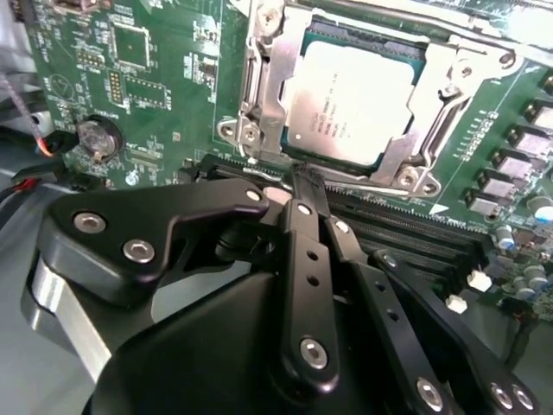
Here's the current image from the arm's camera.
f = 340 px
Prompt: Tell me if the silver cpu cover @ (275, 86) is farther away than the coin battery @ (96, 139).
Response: No.

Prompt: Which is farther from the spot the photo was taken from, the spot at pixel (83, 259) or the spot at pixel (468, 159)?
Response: spot at pixel (468, 159)

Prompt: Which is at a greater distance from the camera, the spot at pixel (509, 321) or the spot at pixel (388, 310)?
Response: spot at pixel (509, 321)

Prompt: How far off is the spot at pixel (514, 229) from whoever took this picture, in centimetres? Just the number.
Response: 15.4

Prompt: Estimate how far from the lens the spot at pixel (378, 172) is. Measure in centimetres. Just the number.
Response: 14.3

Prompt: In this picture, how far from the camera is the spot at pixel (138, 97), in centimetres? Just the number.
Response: 15.7

